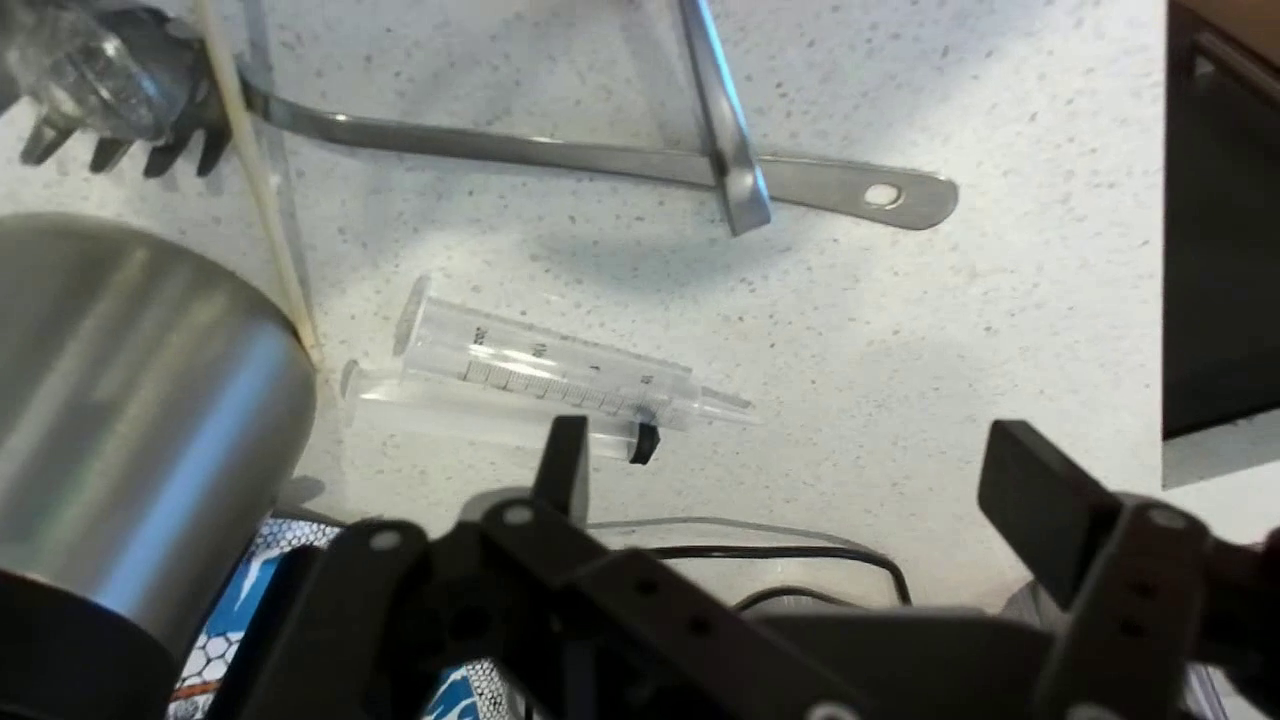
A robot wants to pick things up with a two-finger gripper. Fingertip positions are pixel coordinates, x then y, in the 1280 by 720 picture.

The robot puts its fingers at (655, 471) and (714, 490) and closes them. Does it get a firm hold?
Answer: No

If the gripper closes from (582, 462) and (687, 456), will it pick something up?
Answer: No

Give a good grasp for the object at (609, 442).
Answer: [[576, 432], [686, 425]]

